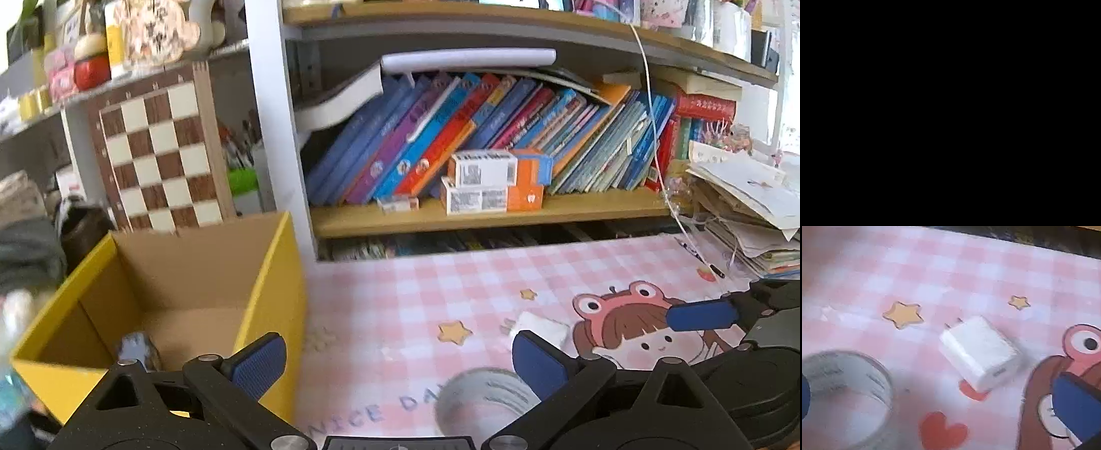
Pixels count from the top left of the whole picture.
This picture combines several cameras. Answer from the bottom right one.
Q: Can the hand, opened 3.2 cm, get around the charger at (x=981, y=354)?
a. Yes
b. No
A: b.
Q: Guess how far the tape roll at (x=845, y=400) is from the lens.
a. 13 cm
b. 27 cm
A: b.
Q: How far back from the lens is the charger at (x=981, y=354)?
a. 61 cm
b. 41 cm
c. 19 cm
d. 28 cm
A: d.
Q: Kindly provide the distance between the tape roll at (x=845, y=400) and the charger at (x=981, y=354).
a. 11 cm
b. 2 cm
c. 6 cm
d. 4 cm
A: a.
